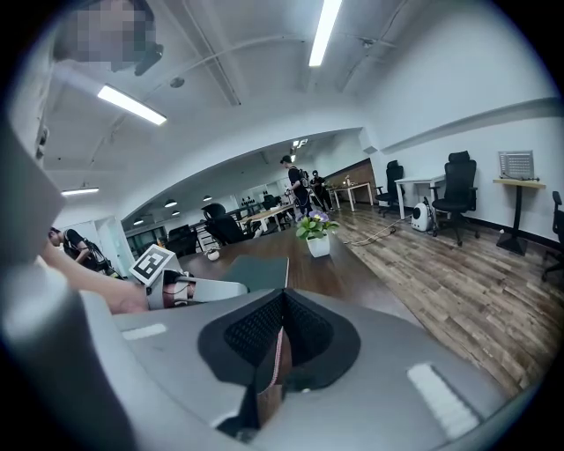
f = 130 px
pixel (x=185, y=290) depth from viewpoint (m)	0.14
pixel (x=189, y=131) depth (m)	2.34
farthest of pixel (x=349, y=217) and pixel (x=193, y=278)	pixel (x=349, y=217)
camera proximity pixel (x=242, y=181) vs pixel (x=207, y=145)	pixel (x=207, y=145)
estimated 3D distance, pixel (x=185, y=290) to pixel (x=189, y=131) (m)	3.77
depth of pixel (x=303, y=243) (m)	0.56
